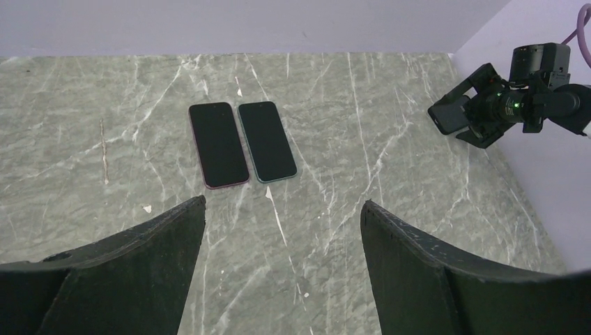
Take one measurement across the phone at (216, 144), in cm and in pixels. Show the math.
Actual size ≈ 7.0 cm
Opposite edges: (197, 149), (240, 139)
Apparent size = sqrt((240 - 197)^2 + (149 - 139)^2) = 44 px
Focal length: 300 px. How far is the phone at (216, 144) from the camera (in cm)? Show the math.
Depth = focal length * actual size / apparent size = 300 * 7.0 / 44 = 47.7 cm
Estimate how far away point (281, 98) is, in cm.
56.9
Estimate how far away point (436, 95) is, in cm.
72.6
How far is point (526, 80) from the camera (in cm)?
47.7
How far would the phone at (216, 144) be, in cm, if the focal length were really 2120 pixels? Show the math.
Depth = focal length * actual size / apparent size = 2120 * 7.0 / 44 = 337.3 cm
